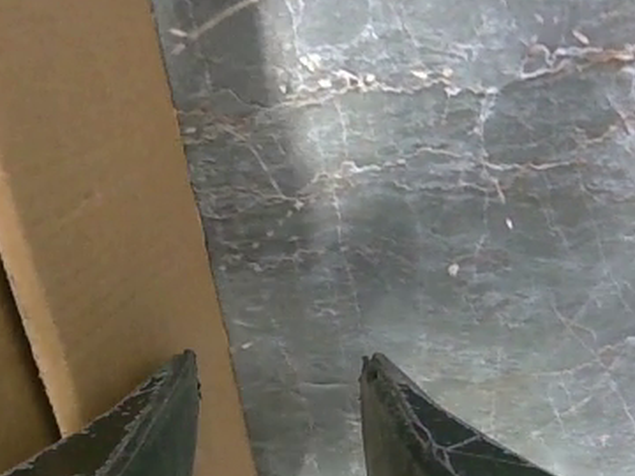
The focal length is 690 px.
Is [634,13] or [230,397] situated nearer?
[634,13]

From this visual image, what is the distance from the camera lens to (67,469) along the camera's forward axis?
0.082 metres

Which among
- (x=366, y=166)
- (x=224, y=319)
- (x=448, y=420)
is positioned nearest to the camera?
(x=448, y=420)

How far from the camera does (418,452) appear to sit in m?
0.090

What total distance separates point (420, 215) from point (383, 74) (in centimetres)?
3.1

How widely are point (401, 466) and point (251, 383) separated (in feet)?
0.303

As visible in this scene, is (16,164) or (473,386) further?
(473,386)

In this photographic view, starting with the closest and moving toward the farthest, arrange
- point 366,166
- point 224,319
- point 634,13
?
point 634,13 → point 366,166 → point 224,319

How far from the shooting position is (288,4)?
14.6 cm

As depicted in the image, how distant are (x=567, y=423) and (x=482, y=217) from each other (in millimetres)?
55

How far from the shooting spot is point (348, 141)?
0.153 m

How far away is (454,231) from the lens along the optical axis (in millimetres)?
153

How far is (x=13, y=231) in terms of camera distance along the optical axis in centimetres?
11.3

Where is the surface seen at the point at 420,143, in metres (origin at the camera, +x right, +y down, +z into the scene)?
(0.022, -0.020, 0.149)

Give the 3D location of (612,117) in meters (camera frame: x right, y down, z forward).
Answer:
(0.057, -0.023, 0.137)

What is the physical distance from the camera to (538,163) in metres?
0.144

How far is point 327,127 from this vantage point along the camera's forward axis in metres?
0.153

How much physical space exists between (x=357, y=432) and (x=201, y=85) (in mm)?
95

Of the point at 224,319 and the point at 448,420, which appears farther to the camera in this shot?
the point at 224,319

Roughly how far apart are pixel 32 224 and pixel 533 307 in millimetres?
106

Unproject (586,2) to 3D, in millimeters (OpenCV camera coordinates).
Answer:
(49, -43, 132)

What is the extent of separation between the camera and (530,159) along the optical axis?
14.4 cm

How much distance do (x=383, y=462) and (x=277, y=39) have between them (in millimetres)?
90
